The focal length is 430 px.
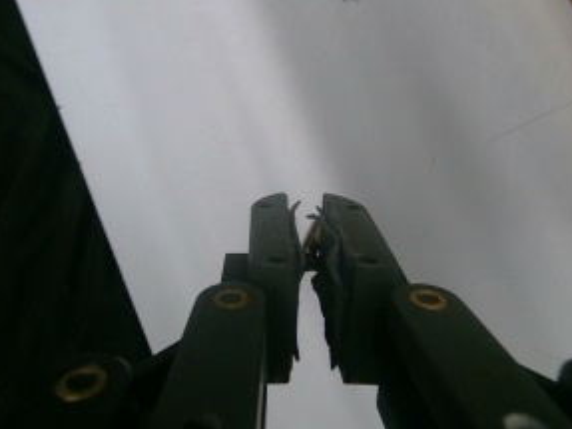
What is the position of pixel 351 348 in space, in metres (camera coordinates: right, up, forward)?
(0.012, -0.025, 0.080)

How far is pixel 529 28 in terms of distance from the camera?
0.798 ft

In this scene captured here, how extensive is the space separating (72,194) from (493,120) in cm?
27.0

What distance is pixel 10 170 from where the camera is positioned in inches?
11.56

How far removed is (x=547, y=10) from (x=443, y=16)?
5.6cm

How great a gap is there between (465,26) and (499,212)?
105 mm

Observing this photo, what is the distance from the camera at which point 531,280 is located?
228 millimetres

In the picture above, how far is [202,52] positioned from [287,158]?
0.265ft

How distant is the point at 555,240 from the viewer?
0.753ft

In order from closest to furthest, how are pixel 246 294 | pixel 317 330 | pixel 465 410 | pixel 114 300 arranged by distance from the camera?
pixel 465 410 → pixel 246 294 → pixel 317 330 → pixel 114 300

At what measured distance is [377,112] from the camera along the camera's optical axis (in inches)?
9.53

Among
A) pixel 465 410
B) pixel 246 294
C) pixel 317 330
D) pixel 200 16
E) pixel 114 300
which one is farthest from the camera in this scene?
pixel 114 300

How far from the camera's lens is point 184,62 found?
251 mm

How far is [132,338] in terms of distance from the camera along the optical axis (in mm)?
273

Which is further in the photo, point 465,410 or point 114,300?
point 114,300

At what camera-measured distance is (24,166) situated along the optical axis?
0.29 m

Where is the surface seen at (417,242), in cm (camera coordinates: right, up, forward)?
(7.0, -1.5, 23.3)

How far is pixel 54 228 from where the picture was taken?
0.961 feet

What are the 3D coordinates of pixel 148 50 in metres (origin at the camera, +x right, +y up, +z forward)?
(-0.081, 0.096, 0.253)

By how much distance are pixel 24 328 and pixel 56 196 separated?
0.09 metres

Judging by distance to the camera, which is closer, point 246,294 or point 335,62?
point 246,294

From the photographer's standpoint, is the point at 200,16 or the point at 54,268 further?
the point at 54,268

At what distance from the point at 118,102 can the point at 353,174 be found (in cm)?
14.2
